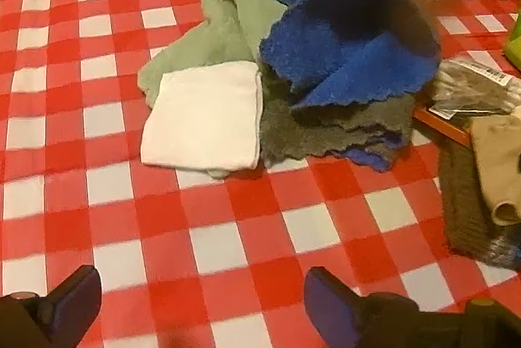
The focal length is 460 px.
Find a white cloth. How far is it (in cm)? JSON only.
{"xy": [202, 125], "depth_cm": 28.2}
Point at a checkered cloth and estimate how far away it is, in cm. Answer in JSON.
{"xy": [202, 263], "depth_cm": 24.2}
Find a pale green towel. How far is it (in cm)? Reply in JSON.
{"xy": [240, 11], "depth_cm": 29.2}
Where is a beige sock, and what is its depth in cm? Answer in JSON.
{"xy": [512, 199], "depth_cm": 18.7}
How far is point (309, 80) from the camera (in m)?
0.28
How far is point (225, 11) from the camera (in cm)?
31.3
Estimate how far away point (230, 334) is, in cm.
21.8
